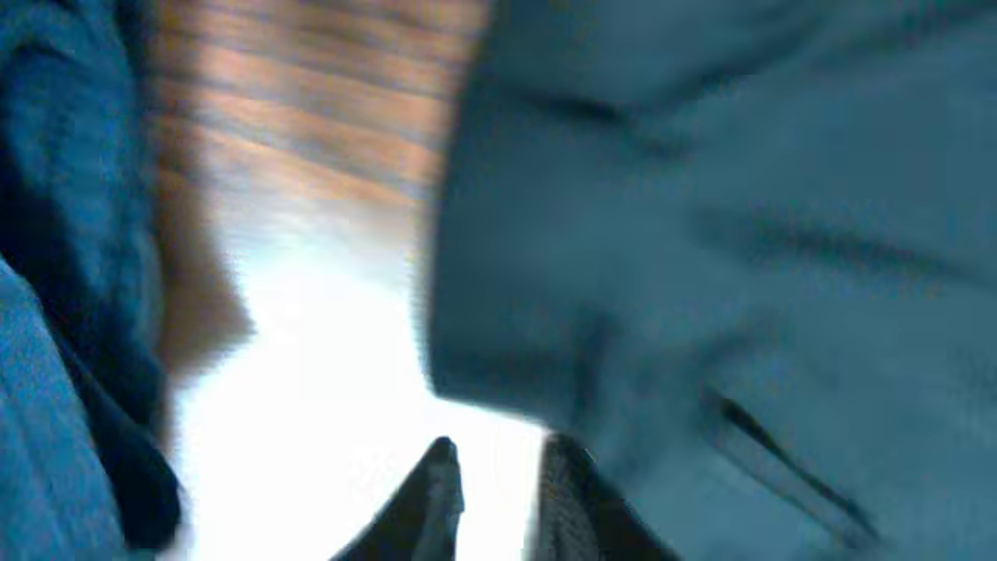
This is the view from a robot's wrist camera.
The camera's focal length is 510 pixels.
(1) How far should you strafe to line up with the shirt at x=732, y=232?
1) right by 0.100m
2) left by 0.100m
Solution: 1) right by 0.100m
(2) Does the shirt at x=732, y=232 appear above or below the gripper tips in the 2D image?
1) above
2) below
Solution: 1) above
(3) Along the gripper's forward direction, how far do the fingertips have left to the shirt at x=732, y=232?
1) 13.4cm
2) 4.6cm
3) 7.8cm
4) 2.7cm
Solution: 1) 13.4cm
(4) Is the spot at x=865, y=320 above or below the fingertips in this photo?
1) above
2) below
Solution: 1) above
